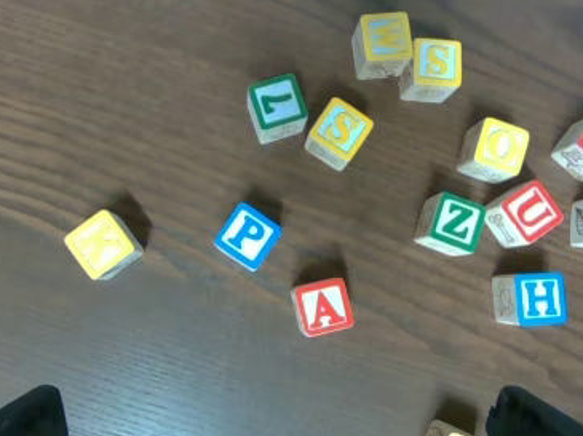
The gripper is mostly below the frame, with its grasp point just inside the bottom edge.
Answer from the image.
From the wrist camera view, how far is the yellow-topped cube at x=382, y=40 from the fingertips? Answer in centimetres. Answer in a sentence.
Measured from the fingertips, the yellow-topped cube at x=382, y=40 is 28.1cm away.
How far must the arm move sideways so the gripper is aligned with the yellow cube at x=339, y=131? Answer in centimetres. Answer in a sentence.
Relative to the jaws, the side-to-side position of the yellow cube at x=339, y=131 is 4.0cm to the right.
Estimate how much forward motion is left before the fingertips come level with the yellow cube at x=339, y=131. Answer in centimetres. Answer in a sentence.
The along-axis distance from the fingertips to the yellow cube at x=339, y=131 works out to 23.8cm.
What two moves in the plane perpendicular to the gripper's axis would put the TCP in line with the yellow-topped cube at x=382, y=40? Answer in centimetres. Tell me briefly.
Move 6.7cm to the right and 3.8cm up.
